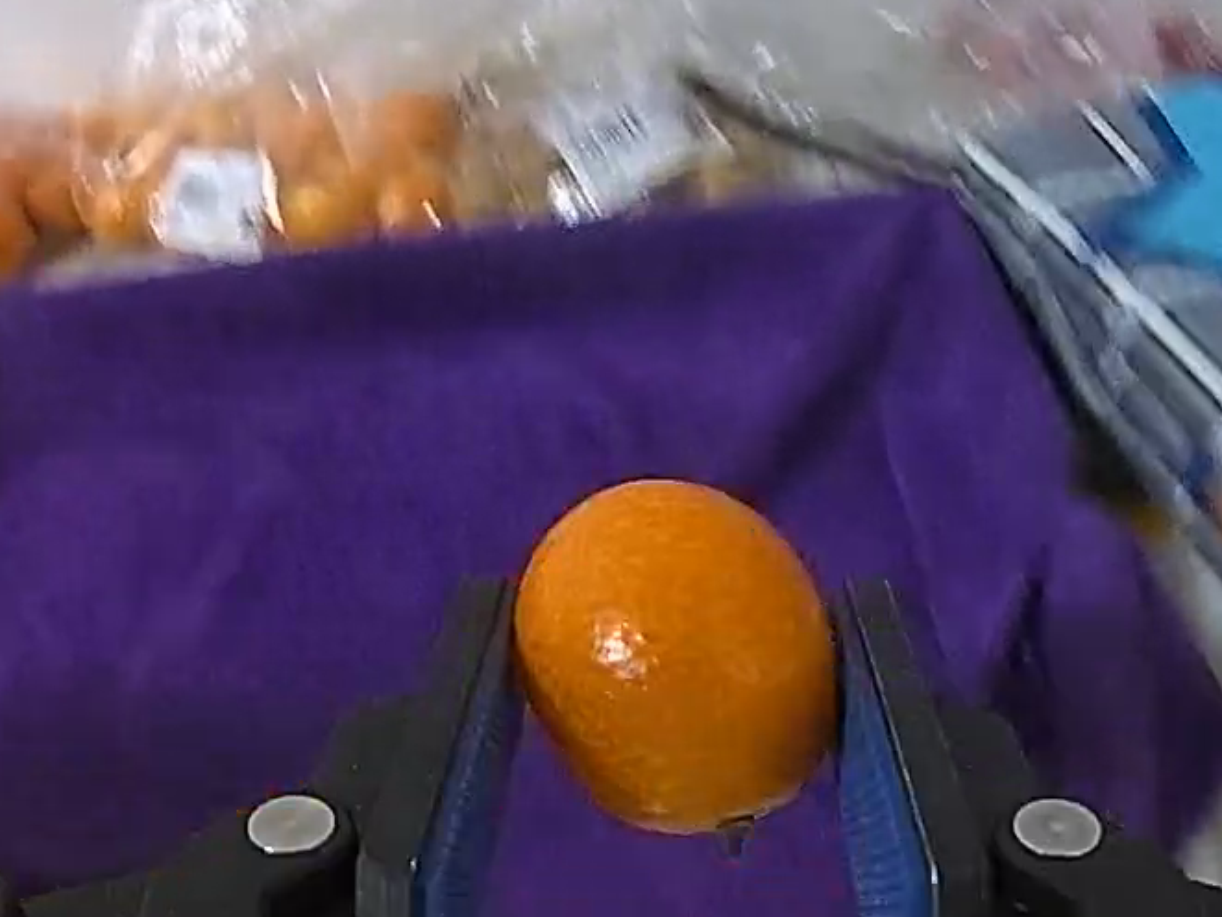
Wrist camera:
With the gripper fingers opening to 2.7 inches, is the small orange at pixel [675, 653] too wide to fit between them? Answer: no
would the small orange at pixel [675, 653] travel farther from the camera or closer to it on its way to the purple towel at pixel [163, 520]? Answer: farther
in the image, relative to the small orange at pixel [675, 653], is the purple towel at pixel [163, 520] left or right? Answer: left
